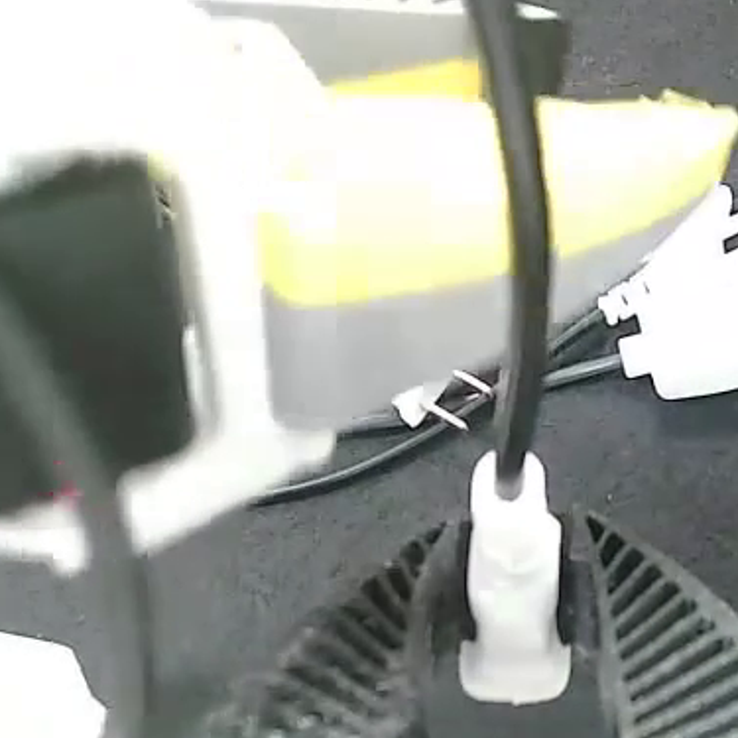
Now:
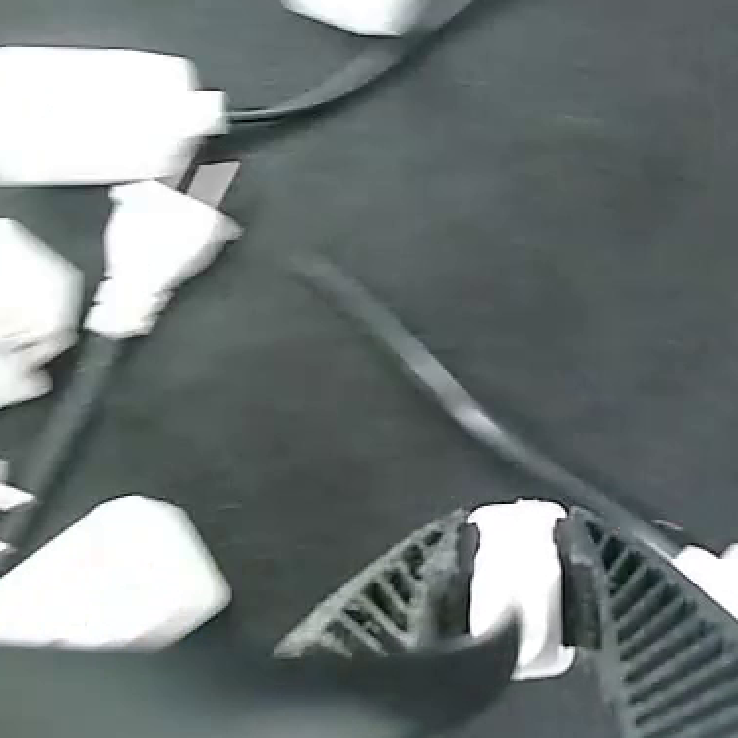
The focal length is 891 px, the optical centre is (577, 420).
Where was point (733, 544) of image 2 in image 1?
out of view
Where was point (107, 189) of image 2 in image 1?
hidden
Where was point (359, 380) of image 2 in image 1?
out of view
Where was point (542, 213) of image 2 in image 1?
out of view
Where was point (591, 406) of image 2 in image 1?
out of view
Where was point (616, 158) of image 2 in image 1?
out of view
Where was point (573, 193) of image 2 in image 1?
out of view
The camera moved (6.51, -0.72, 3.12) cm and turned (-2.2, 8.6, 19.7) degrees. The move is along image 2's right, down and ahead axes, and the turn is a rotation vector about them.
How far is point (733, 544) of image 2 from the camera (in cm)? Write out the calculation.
In image 1: out of view, so can't triangulate
Estimated depth ≈ 20.7 cm
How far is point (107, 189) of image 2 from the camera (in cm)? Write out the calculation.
In image 1: hidden, so can't triangulate
Estimated depth ≈ 24.9 cm
